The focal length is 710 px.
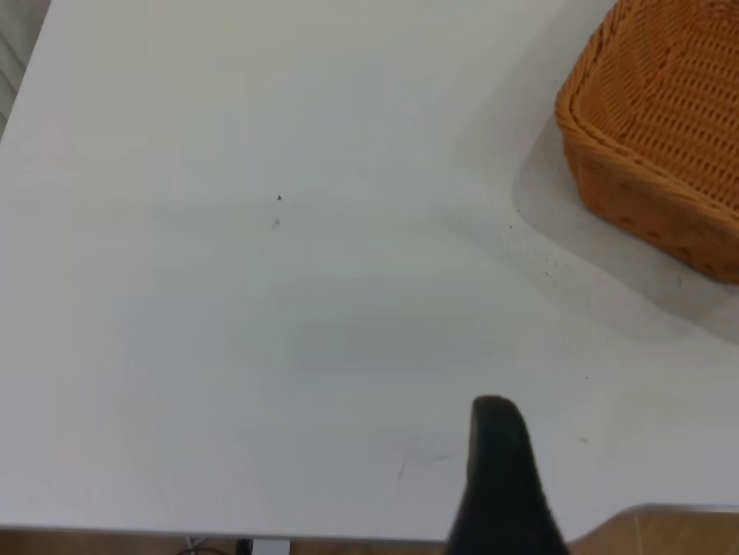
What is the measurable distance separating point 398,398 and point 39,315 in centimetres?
24.3

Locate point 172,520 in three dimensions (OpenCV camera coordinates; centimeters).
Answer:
(-11.8, 13.6, 41.2)

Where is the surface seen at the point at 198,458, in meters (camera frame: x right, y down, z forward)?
(-0.108, 0.104, 0.428)

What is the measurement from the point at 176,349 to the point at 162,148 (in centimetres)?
16.3

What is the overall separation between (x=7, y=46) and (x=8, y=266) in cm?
29.0

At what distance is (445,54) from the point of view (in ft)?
1.861

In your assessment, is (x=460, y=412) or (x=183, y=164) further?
(x=183, y=164)

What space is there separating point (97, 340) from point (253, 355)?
0.335 ft

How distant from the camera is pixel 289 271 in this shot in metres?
0.484

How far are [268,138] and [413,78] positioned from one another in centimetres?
12.5

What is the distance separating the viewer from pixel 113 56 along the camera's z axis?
57.0cm

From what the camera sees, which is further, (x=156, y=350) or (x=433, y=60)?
(x=433, y=60)

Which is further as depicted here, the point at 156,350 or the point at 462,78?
the point at 462,78

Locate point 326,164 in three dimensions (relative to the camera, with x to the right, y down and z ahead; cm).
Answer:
(-3.8, -9.0, 52.3)

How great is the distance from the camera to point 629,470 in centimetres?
42.2

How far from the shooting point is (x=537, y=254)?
487 mm

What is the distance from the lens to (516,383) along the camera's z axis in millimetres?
447

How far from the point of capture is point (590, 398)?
1.448 feet

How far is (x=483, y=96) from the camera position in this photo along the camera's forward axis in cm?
54.8

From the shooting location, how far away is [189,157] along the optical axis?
526 millimetres

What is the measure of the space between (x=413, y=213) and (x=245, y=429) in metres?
0.189

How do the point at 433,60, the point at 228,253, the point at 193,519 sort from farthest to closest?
the point at 433,60
the point at 228,253
the point at 193,519

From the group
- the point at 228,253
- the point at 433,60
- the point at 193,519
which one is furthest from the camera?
the point at 433,60
